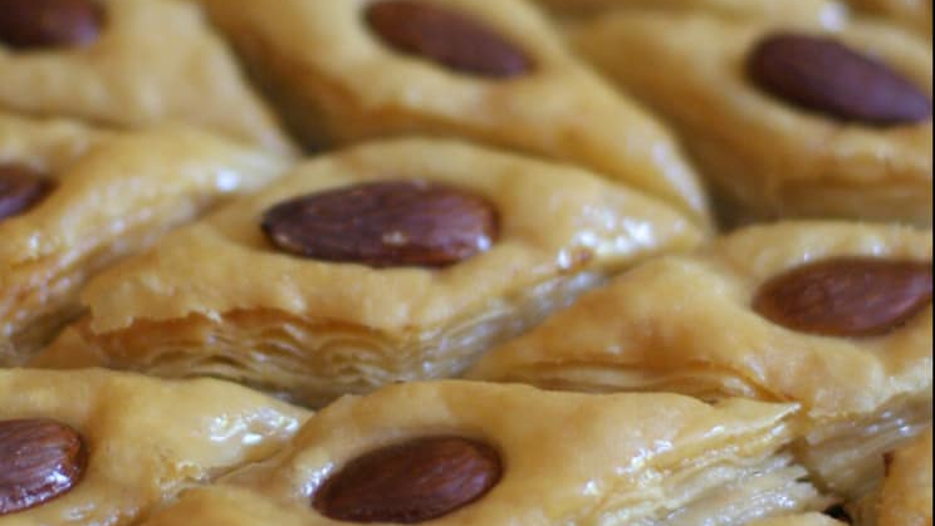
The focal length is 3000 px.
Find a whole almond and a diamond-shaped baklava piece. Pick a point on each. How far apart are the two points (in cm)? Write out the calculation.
Whole almond: at (383, 225), depth ≈ 29.7 cm
Diamond-shaped baklava piece: at (440, 521), depth ≈ 27.3 cm
Offset in the image plane ≈ 2.8 cm
Depth offset = 29.7 - 27.3 = 2.4 cm
Total distance = sqrt(offset in the image plane^2 + depth offset^2) = sqrt(2.8^2 + 2.4^2) = 3.7 cm
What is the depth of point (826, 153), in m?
0.307
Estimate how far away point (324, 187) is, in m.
0.304
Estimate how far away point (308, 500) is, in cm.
27.8
